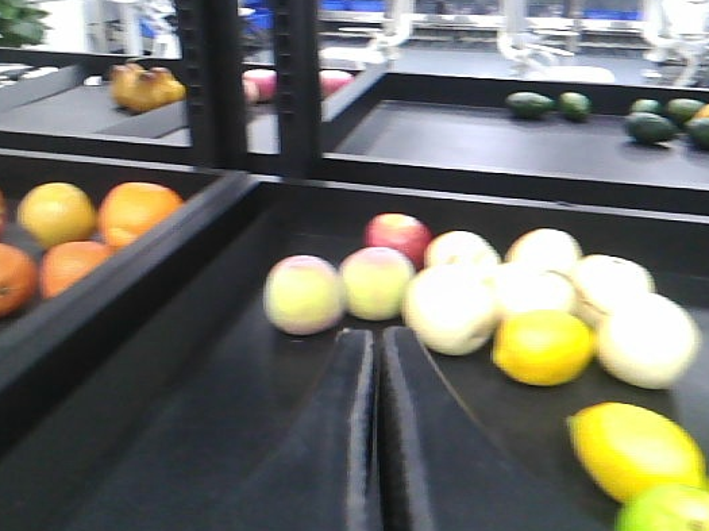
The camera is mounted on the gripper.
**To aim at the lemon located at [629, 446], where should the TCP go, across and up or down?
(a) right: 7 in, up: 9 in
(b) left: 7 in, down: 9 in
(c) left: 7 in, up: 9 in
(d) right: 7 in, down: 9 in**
d

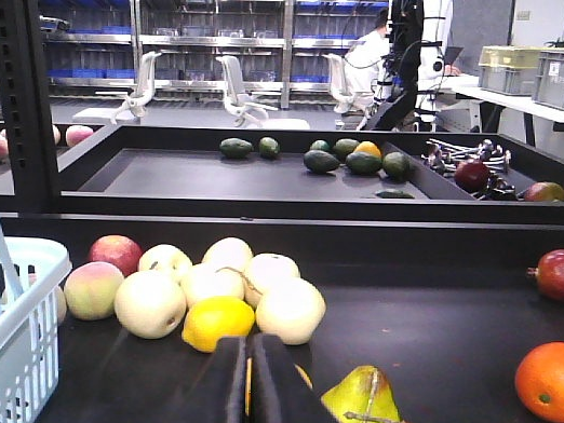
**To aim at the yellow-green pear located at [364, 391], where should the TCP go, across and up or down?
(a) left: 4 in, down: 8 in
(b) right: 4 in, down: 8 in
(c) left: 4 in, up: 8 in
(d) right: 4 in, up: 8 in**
b

